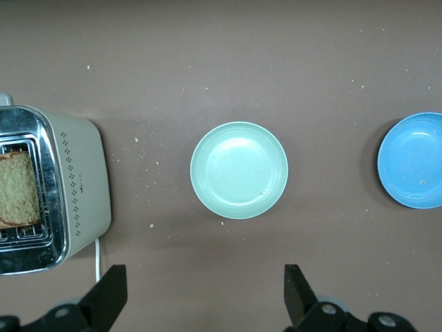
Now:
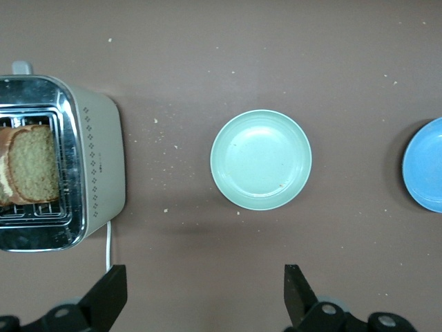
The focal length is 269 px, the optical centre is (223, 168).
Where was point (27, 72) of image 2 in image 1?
[8, 103]
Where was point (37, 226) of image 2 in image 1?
[20, 248]
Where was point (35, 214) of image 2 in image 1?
[18, 237]
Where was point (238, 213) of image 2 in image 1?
[222, 223]
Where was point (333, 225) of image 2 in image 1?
[316, 229]
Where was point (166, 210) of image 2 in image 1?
[152, 225]
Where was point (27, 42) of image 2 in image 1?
[11, 75]
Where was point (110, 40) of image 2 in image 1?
[88, 67]
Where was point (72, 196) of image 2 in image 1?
[53, 217]
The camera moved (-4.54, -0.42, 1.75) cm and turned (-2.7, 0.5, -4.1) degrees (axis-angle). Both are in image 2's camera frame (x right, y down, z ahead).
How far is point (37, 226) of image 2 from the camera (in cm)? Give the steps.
Match in image 1: (20, 248)
Lens distortion: small
With the camera's turn undone = (20, 248) rotated by (2.7, -0.5, 4.1) degrees = (14, 220)
Parallax in x = 14 - 37 = -23 px
Pixels from centre = 14 - 223 = -209 px
Depth = (focal length * move right - pixels from centre * move ahead) / parallax = (269 * (-4.54) - (-209) * 1.75) / (-23) = (-1221.26 - (-365.75)) / (-23) = -855.51 / (-23) = 37.2 cm
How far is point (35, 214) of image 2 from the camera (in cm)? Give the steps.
Match in image 1: (18, 237)
Lens distortion: small
With the camera's turn undone = (18, 237) rotated by (2.7, -0.5, 4.1) degrees = (12, 209)
Parallax in x = 12 - 35 = -23 px
Pixels from centre = 12 - 223 = -211 px
Depth = (focal length * move right - pixels from centre * move ahead) / parallax = (269 * (-4.54) - (-211) * 1.75) / (-23) = (-1221.26 - (-369.25)) / (-23) = -852.01 / (-23) = 37.0 cm
